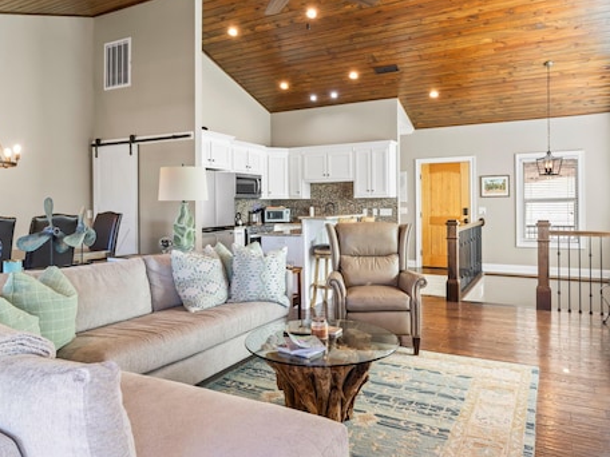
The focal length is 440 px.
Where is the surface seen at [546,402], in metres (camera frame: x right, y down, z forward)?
(1.46, 1.05, 2.68)

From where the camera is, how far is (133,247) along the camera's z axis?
559 cm

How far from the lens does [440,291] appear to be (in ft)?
20.3

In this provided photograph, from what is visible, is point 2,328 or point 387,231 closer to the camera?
point 2,328

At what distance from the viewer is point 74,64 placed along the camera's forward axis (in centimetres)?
564

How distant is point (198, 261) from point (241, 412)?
186 centimetres

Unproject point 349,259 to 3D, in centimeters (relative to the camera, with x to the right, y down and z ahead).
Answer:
(41, 28, 405)

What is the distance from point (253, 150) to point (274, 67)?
133 centimetres

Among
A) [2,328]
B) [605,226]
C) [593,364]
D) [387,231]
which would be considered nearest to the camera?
[2,328]

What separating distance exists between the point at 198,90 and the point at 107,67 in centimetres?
152

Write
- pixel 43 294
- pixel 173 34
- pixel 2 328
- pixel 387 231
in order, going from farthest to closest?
1. pixel 173 34
2. pixel 387 231
3. pixel 43 294
4. pixel 2 328

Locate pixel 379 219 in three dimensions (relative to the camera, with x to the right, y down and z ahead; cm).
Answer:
(119, -15, 704)

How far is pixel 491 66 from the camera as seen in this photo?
5.94 metres

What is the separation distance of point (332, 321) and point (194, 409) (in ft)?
4.87

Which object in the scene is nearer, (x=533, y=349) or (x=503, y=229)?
(x=533, y=349)

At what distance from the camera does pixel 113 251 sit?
4640 mm

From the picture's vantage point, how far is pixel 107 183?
5760mm

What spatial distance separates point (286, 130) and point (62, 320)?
6032 mm

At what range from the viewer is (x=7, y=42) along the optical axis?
16.6 feet

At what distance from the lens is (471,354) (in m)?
3.51

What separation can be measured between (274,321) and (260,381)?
0.62 meters

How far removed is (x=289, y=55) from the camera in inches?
243

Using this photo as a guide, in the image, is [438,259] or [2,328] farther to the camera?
[438,259]
